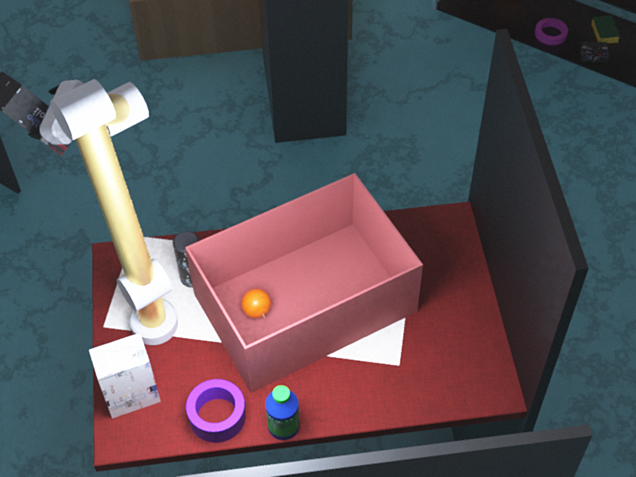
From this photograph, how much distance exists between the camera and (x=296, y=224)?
2.198 m

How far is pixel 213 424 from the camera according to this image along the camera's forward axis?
1.984 meters

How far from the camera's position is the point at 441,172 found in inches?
134.82

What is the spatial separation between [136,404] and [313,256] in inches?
19.31

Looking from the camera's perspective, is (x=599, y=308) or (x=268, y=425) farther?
(x=599, y=308)

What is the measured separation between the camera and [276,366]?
6.716 feet

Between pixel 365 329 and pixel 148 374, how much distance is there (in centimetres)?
43.9

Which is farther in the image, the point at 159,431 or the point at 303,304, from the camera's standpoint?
the point at 303,304

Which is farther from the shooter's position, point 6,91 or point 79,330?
point 79,330

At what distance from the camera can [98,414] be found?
2051 mm

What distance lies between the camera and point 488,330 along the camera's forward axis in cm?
215.2

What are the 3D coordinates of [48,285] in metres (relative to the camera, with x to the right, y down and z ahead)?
(-0.805, 0.141, 3.186)

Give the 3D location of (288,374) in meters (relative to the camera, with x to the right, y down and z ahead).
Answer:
(-0.057, 0.266, 2.095)

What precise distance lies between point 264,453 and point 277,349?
93.9 centimetres

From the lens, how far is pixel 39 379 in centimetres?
300.0

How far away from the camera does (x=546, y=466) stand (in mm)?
1794

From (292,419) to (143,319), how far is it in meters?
0.370

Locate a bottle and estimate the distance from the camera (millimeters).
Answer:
(282, 413), 1938 millimeters
